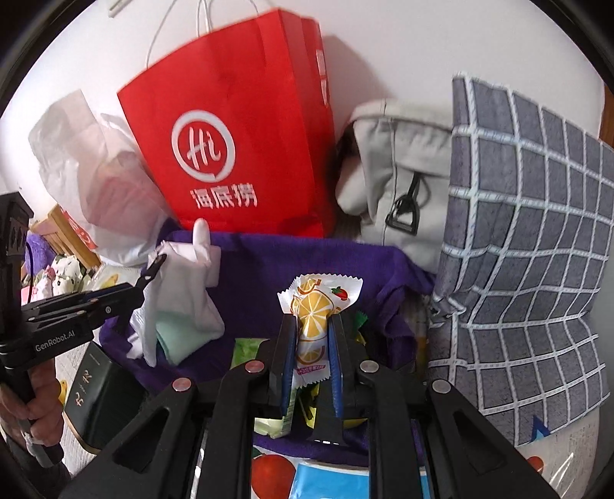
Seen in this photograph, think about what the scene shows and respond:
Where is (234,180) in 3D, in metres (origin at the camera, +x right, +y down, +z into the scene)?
(-0.083, -0.086, 0.233)

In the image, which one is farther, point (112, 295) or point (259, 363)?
point (112, 295)

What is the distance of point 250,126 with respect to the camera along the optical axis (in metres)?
0.185

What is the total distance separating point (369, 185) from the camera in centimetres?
22.2

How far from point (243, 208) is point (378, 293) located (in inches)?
6.84

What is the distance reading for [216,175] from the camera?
0.763ft

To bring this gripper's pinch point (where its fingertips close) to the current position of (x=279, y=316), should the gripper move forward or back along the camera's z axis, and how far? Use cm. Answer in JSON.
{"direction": "forward", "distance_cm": 11.1}

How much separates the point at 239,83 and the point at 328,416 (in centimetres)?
27.0

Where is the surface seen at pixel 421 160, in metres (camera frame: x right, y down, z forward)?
(0.095, -0.087, 0.175)

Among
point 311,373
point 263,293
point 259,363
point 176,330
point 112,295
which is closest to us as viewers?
point 259,363

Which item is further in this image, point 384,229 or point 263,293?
point 263,293

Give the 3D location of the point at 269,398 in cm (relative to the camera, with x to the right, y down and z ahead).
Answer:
(-1.3, 4.4, 6.5)

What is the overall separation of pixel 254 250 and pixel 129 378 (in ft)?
0.706

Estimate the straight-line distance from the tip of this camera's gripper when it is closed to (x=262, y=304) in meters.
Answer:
0.137

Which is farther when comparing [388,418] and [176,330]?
[176,330]

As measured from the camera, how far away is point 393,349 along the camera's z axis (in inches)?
6.56

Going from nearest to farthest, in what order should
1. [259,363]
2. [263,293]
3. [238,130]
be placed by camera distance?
[259,363]
[238,130]
[263,293]

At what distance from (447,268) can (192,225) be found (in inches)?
12.74

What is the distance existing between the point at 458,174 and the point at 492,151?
0.102 feet

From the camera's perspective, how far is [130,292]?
154mm

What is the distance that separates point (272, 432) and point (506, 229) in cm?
22.7

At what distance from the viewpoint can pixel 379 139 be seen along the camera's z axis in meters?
0.185

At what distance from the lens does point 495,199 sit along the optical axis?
0.120m

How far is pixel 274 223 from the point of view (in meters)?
0.267

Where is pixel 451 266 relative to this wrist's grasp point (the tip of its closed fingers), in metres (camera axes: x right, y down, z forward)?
(0.103, -0.033, 0.026)

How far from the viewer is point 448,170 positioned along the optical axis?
0.541ft

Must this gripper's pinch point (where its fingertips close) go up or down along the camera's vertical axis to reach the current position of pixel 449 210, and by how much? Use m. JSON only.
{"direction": "up", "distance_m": 0.073}
